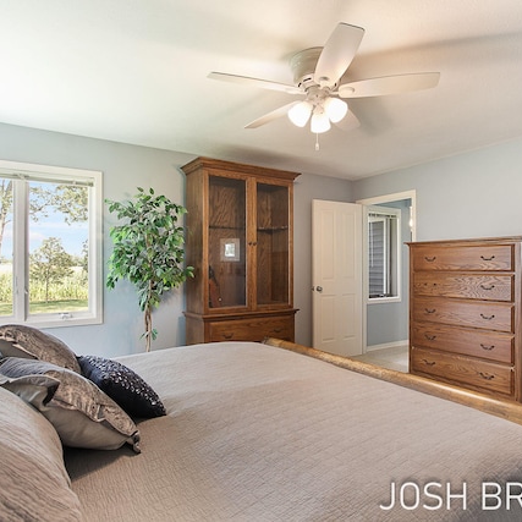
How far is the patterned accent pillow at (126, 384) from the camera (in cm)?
133.2
